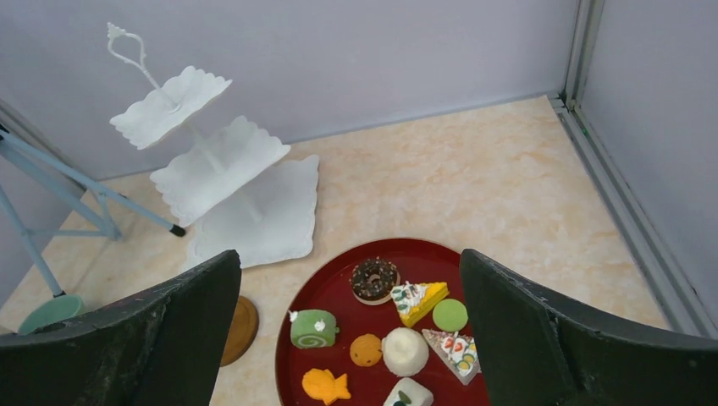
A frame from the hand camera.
### How far should I advance the hand so its fingertips are level with the orange fish? In millimeters, please.
roughly 35 millimeters

### Where does the orange fish sit, left or right, with respect to the gripper?
left

### so is the red tray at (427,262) left of the tool tip or what
no

### distance from camera to the red tray? In millimeters, please.
roughly 535 millimeters

